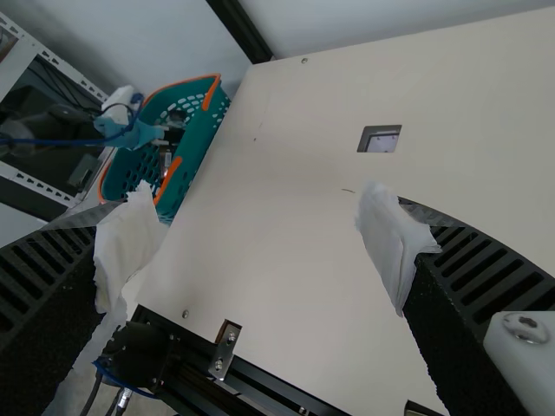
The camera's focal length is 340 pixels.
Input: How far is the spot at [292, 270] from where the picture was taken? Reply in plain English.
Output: The camera is 51.0 cm from the spot at [292, 270].
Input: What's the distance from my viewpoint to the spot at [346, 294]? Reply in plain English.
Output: Maybe 45.0 cm.
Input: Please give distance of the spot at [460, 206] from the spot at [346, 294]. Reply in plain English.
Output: I get 18.2 cm.
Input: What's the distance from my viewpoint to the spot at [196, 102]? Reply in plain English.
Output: About 92.3 cm from the camera.
